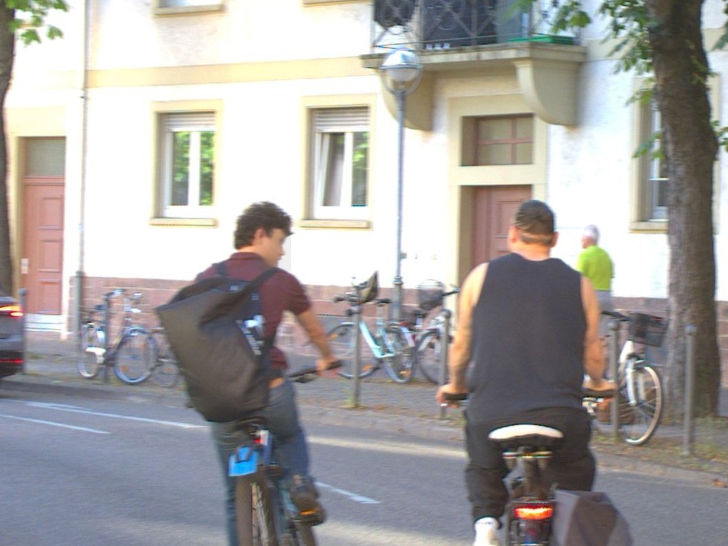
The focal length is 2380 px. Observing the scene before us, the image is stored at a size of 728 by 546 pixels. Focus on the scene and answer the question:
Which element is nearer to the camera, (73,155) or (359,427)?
(359,427)

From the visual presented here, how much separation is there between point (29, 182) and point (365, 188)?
23.5 ft

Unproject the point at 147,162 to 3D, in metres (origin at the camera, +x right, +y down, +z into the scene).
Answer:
(-3.19, -1.62, 35.08)

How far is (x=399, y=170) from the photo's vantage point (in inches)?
1245

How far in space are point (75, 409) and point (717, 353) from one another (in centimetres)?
635

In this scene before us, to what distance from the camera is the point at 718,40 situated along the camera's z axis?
2193 cm

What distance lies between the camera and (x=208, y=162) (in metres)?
34.8

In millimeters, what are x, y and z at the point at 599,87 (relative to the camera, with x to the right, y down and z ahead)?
(2843, -2228, 28793)

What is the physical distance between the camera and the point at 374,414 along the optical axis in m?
23.0

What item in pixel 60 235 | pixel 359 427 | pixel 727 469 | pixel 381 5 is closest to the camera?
pixel 727 469

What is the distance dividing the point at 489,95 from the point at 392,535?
1740cm

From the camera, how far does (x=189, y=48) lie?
3445 cm

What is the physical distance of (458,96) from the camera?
101 feet

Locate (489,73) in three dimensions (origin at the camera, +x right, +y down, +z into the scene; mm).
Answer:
(1601, -2532, 30375)

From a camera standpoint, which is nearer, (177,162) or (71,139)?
(177,162)

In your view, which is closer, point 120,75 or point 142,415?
point 142,415

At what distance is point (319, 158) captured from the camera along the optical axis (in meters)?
32.8

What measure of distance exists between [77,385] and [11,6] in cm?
1109

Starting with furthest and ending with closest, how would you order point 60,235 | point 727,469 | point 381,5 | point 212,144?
point 60,235 → point 212,144 → point 381,5 → point 727,469

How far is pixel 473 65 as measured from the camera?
99.5 ft

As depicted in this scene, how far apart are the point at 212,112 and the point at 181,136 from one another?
2.25ft

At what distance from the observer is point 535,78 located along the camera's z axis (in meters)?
29.8

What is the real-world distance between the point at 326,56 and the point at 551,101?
502 cm
